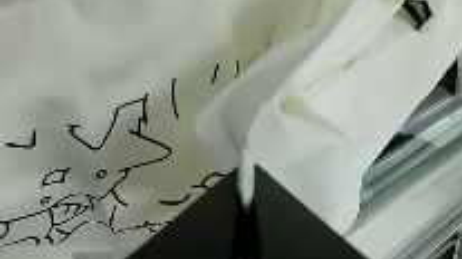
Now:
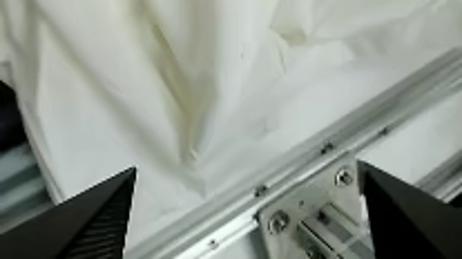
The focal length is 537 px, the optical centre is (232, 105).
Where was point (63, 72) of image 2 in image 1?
out of view
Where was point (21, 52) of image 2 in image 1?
out of view
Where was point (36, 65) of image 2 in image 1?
out of view
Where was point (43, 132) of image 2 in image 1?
out of view
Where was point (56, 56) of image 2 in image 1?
out of view
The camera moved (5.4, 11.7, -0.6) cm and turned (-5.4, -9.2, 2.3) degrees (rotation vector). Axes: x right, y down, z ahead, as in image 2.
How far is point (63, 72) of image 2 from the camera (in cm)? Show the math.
Match in image 1: out of view, so can't triangulate
Depth ≈ 25.3 cm
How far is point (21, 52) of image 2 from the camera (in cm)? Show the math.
Match in image 1: out of view, so can't triangulate
Depth ≈ 24.7 cm
